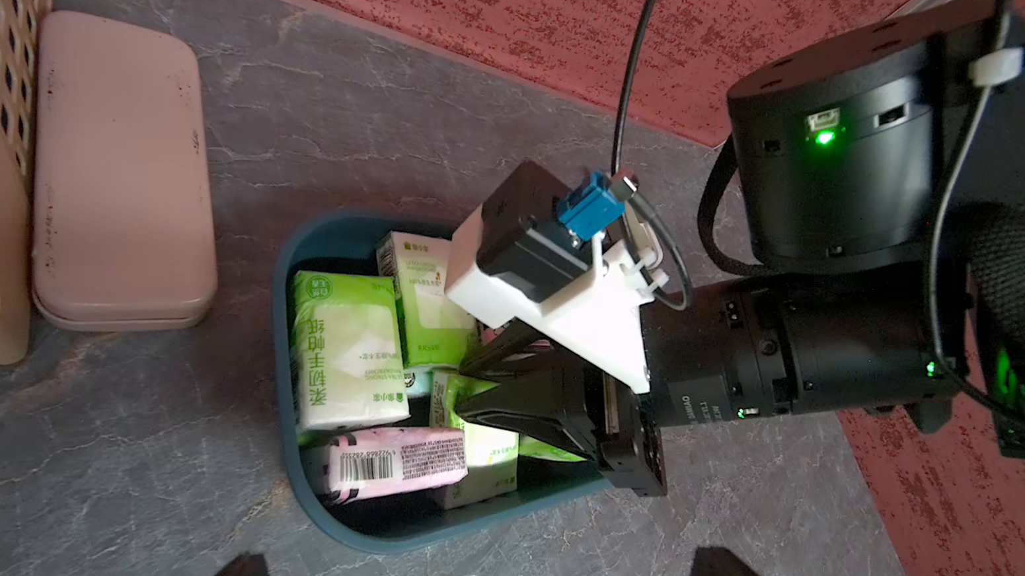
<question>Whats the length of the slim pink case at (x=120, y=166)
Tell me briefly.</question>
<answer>About 16 cm, I think.</answer>
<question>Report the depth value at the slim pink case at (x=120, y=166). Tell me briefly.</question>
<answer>That's 22 cm.</answer>
